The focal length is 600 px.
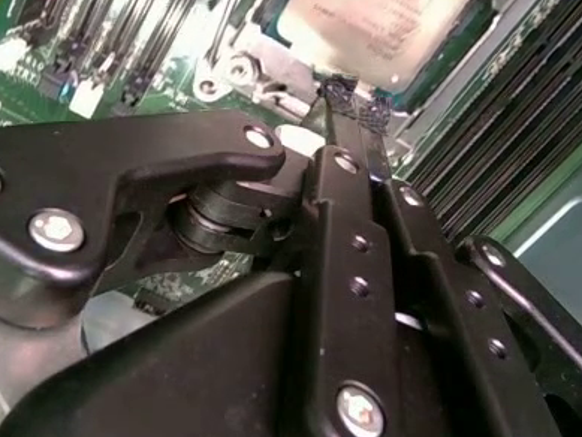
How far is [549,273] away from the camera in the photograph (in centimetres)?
19.3

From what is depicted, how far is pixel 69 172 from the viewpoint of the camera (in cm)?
8.0

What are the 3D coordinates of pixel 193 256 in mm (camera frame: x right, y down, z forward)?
(-18, 7, 109)

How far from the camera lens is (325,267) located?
0.278 ft

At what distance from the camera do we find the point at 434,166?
195 mm

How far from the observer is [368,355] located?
0.239ft

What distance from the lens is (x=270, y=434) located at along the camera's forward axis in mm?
66

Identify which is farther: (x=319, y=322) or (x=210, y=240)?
(x=210, y=240)

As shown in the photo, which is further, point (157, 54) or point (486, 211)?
point (486, 211)

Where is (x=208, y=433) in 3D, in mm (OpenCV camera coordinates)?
(-8, 22, 63)

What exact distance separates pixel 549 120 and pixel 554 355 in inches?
4.04

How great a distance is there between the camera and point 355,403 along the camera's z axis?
0.07 meters

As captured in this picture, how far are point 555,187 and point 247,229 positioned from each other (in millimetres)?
131

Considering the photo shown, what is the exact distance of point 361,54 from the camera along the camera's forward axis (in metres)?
0.17

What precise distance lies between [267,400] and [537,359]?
0.06 meters

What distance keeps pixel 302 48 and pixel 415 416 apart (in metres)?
0.11

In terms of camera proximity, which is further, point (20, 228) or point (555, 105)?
point (555, 105)

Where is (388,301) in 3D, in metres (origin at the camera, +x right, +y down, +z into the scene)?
(0.014, 0.012, 0.085)

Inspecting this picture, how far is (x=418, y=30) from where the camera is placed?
16.1cm

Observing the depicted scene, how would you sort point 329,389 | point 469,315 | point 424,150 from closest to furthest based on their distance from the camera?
point 329,389 → point 469,315 → point 424,150

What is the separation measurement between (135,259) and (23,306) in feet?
0.11

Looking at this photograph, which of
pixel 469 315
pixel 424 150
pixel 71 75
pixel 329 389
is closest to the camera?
pixel 329 389
